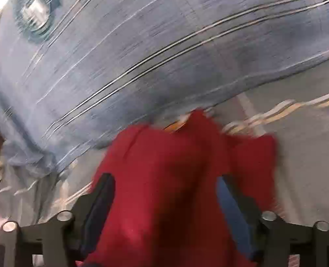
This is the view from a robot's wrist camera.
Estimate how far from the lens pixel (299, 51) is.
That's 8.0 inches.
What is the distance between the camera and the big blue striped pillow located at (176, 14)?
Somewhere near 9.1 inches.
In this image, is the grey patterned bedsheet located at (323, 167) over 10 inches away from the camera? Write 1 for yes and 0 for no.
0
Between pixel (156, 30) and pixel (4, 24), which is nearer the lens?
Pixel (156, 30) is the nearer one.
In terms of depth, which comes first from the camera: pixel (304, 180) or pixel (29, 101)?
It's pixel (304, 180).
